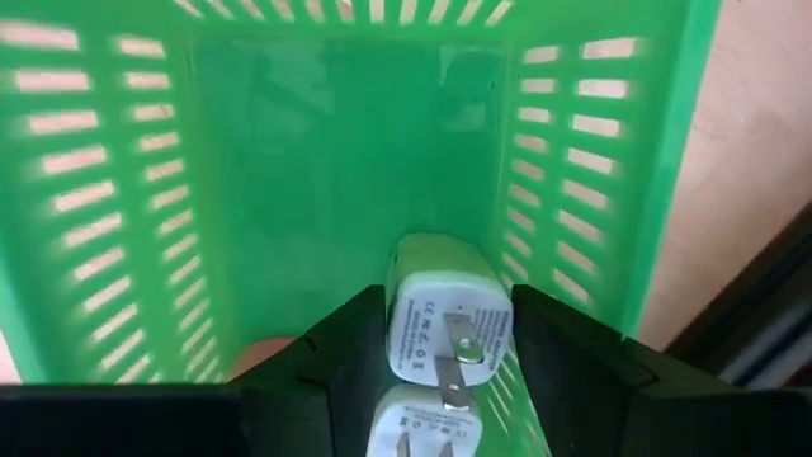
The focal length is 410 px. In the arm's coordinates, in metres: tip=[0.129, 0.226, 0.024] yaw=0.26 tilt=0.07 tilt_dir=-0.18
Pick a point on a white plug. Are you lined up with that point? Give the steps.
White plug: pixel (447, 316)
Where the gripper would land: (448, 300)
Offset right in the image ≈ -0.003 m
Offset up in the image ≈ 0.005 m (measured in the arm's xy plane; from this camera angle, the point appears below the landing spot)
Image right, in the arm's axes = (cos(yaw), sin(yaw)) = (cos(0.26), sin(0.26)) = (0.966, 0.257)
Image up, in the arm's axes = (-sin(yaw), cos(yaw)) = (-0.257, 0.966)
Move = offset right × image right + offset up × image up = -0.003 × (0.966, 0.257) + 0.005 × (-0.257, 0.966) = (-0.004, 0.004) m
New position = tip + move = (0.129, 0.226) + (-0.004, 0.004) = (0.125, 0.230) m
Distance to move = √((-0.004)² + 0.004²) = 0.006 m
Lined up (within 0.02 m)? 0.006 < 0.02, so yes
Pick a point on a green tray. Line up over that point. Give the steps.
Green tray: pixel (317, 140)
Where the gripper would land: (448, 300)
Offset right in the image ≈ -0.034 m
Offset up in the image ≈ 0.038 m
Image right, in the arm's axes = (cos(yaw), sin(yaw)) = (cos(0.26), sin(0.26)) = (0.966, 0.257)
Image up, in the arm's axes = (-sin(yaw), cos(yaw)) = (-0.257, 0.966)
Move = offset right × image right + offset up × image up = -0.034 × (0.966, 0.257) + 0.038 × (-0.257, 0.966) = (-0.043, 0.028) m
New position = tip + move = (0.129, 0.226) + (-0.043, 0.028) = (0.086, 0.254) m
Distance to move = √((-0.043)² + 0.028²) = 0.051 m
Lined up to begin with (within 0.02 m)? 0.051 ≥ 0.02, so no
